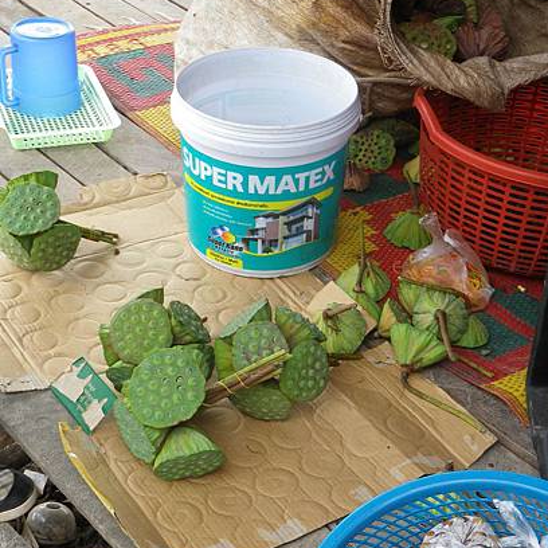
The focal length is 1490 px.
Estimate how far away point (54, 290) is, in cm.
212.6
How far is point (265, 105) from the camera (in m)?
2.21
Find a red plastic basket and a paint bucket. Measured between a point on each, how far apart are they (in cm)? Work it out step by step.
Red plastic basket: pixel (501, 169), depth ≈ 205.9 cm
Paint bucket: pixel (265, 156), depth ≈ 204.7 cm
Offset across the image ≈ 32.6 cm
Depth offset = 205.9 - 204.7 = 1.2 cm
Distance = √(offset across the image² + depth offset²) = √(32.6² + 1.2²) = 32.6 cm
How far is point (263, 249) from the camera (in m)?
2.15
